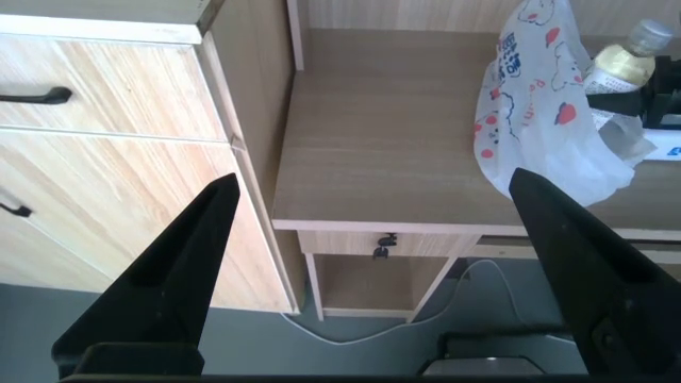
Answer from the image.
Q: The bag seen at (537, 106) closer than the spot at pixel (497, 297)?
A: Yes
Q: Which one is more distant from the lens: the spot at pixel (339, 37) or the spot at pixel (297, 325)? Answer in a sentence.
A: As for the spot at pixel (339, 37) and the spot at pixel (297, 325), the farther away is the spot at pixel (297, 325).
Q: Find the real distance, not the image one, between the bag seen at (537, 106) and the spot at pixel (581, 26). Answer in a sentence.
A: A straight line from the bag seen at (537, 106) to the spot at pixel (581, 26) would be 16.5 inches long.
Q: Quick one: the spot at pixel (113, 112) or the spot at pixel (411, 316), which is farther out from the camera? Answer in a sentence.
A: Of the spot at pixel (411, 316) and the spot at pixel (113, 112), the one farther from the camera is the spot at pixel (411, 316).
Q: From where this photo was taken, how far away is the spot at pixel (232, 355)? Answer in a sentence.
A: The distance between the lens and the spot at pixel (232, 355) is 40.2 inches.
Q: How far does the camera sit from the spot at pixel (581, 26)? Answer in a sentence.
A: The range from the camera to the spot at pixel (581, 26) is 27.4 inches.
